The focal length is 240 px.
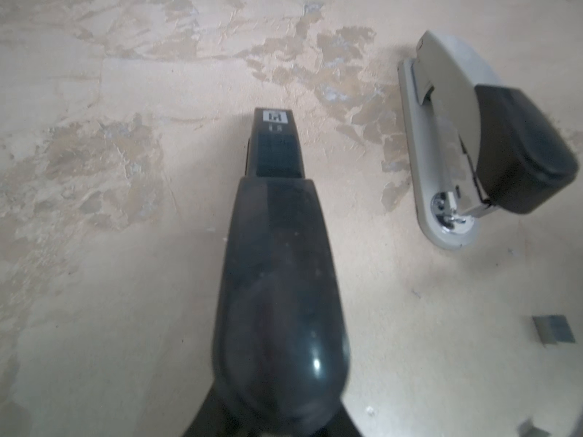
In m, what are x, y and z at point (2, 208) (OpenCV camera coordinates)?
(-0.176, -0.006, 0.134)

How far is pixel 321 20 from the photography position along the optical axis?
0.748 feet

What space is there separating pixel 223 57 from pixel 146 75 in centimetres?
6.2

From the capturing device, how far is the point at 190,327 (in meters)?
0.132

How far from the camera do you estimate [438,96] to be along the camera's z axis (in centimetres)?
17.4

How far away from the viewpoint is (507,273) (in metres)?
0.173

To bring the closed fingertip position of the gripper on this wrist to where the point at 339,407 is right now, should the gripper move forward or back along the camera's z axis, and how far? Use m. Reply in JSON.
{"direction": "back", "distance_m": 0.037}

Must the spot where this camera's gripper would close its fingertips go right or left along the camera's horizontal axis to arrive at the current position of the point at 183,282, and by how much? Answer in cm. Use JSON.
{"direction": "left", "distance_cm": 5.4}

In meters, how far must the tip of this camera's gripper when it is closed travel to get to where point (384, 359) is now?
0.081

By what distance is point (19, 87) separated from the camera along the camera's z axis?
16.0 cm

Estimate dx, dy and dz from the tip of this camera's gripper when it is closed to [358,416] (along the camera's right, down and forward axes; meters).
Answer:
(0.043, 0.047, 0.038)

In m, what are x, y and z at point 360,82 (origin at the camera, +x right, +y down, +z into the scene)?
(0.057, -0.108, 0.209)

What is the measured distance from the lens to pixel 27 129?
15.1cm

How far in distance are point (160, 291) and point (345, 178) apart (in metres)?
0.137

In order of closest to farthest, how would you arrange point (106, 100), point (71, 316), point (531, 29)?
point (71, 316) → point (106, 100) → point (531, 29)

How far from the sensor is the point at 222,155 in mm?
168

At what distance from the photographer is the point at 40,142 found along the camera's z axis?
0.150 m

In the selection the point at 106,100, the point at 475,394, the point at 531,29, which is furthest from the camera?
the point at 531,29

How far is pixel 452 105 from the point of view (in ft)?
0.526

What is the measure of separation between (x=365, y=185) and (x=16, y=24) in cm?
30.5

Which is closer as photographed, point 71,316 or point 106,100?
point 71,316

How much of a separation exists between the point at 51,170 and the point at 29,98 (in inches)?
2.51

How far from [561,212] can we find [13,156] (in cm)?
38.3

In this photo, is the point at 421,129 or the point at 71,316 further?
the point at 421,129

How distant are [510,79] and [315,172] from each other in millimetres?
213

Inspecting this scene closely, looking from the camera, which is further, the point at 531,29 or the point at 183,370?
the point at 531,29

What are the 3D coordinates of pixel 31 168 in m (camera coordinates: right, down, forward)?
(-0.168, -0.030, 0.144)
